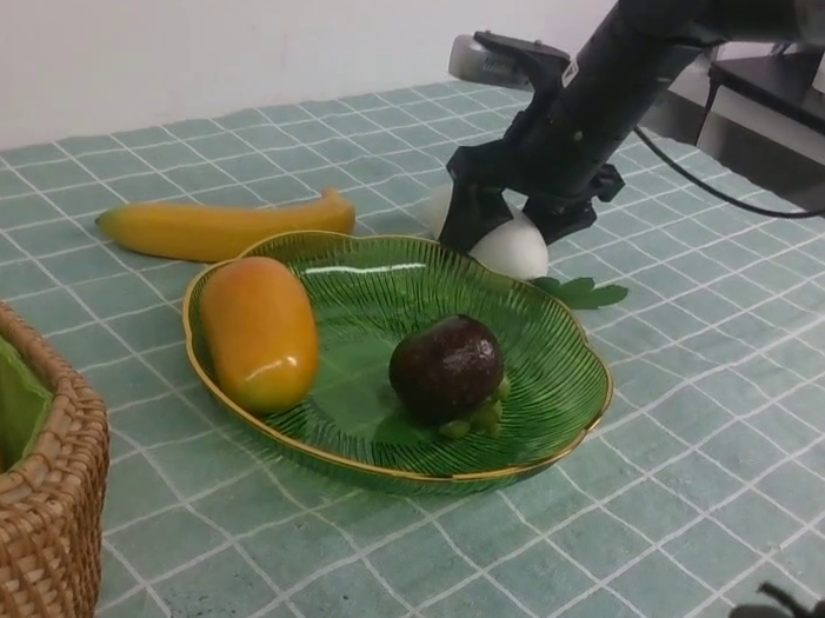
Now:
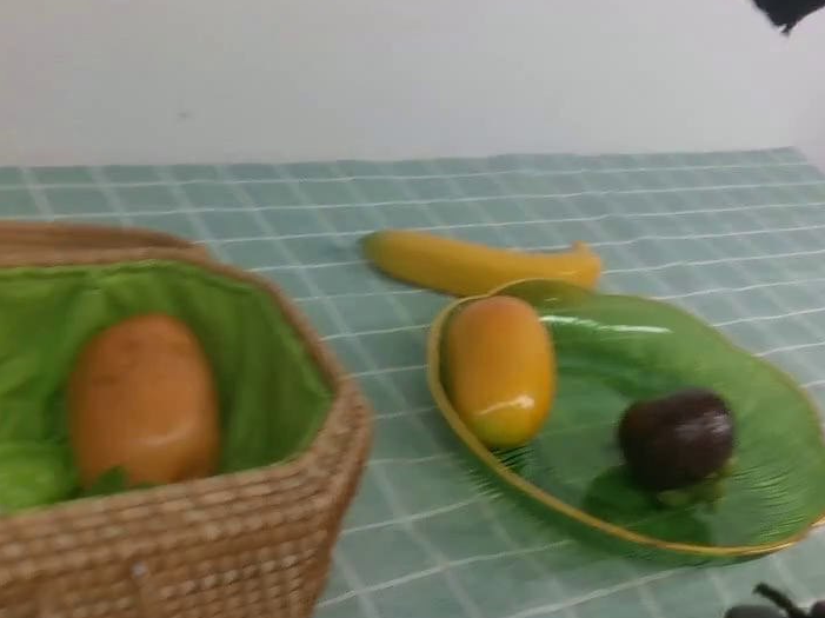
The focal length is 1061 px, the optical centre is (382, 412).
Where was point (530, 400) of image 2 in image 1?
[294, 358]
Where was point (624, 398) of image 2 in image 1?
[395, 338]
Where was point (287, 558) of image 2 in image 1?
[32, 573]
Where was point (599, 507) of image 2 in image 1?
[384, 451]
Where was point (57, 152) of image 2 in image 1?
out of view
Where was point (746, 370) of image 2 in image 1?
[504, 290]
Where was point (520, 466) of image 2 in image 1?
[301, 424]
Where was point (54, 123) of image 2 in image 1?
out of view
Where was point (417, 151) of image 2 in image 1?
[154, 120]
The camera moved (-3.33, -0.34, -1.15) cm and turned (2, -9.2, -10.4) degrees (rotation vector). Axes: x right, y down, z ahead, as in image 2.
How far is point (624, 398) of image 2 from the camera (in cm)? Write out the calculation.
In image 1: (395, 338)
Lens distortion: small
With the camera's turn undone = (395, 338) rotated by (-2, 9.2, 10.4) degrees = (576, 393)
Disparity in x = 576 - 624 = -48 px
Pixels from centre = 576 - 382 = 194 px
Depth = (focal length * move right - pixels from centre * move ahead) / disparity = (1061 * (-3.33) - 194 * (-1.15)) / (-48) = (-3533.13 - (-223.1)) / (-48) = -3310.03 / (-48) = 69.0 cm
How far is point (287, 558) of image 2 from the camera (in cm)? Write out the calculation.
In image 1: (32, 573)
Lens distortion: small
With the camera's turn undone = (32, 573) rotated by (-2, 9.2, 10.4) degrees = (185, 555)
Disparity in x = 185 - 287 = -102 px
Pixels from centre = 185 - 382 = -197 px
Depth = (focal length * move right - pixels from centre * move ahead) / disparity = (1061 * (-3.33) - (-197) * (-1.15)) / (-102) = (-3533.13 - 226.55) / (-102) = -3759.68 / (-102) = 36.9 cm
